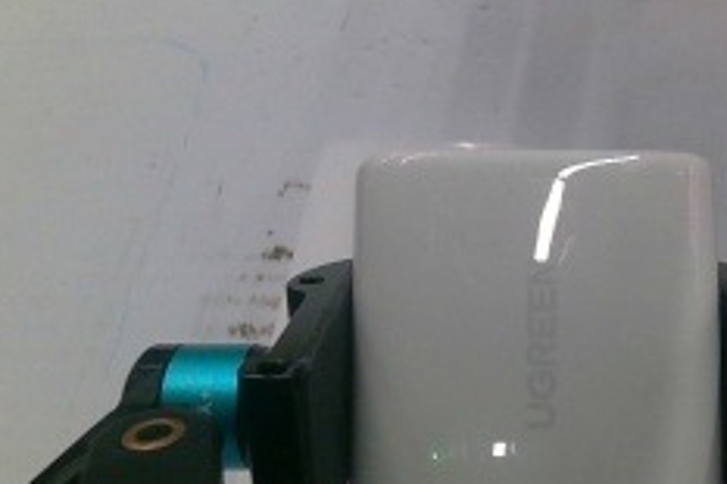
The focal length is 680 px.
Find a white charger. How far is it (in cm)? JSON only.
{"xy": [535, 260], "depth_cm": 9.2}
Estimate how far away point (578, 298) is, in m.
0.092
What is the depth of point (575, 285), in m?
0.092
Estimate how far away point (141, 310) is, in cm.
28.2
